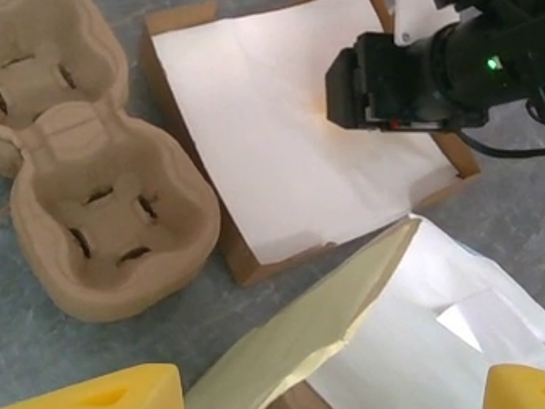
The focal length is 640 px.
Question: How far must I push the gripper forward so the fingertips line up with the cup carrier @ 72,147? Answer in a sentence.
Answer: Along the gripper's pointing direction, the cup carrier @ 72,147 lies ahead of the fingertips by 268 millimeters.

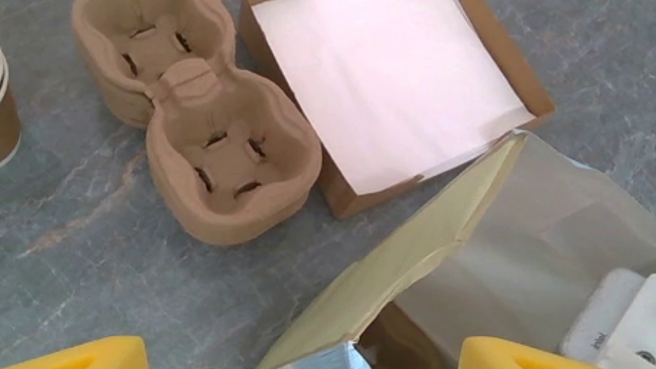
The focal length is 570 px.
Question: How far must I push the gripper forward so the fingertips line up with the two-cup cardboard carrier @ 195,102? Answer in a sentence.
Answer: Along the gripper's pointing direction, the two-cup cardboard carrier @ 195,102 lies ahead of the fingertips by 294 millimeters.

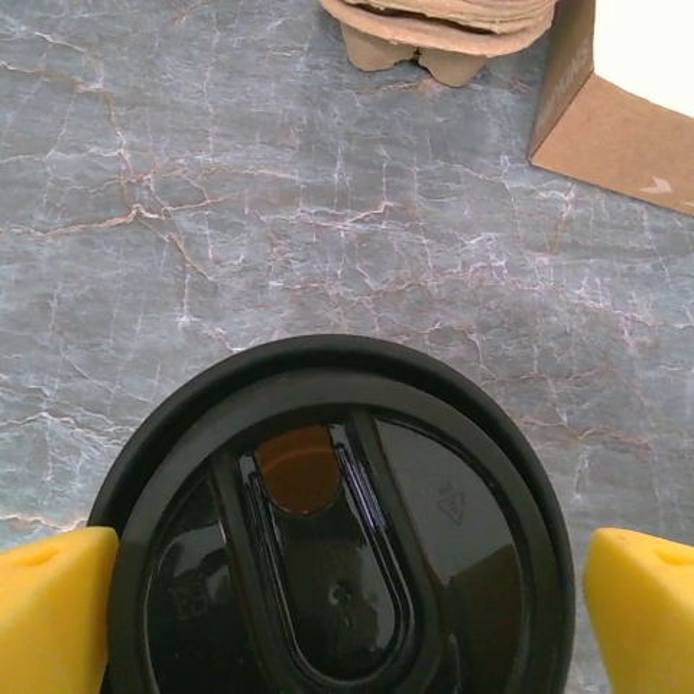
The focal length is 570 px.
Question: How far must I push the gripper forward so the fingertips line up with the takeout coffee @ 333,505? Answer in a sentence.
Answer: Along the gripper's pointing direction, the takeout coffee @ 333,505 lies ahead of the fingertips by 16 millimeters.

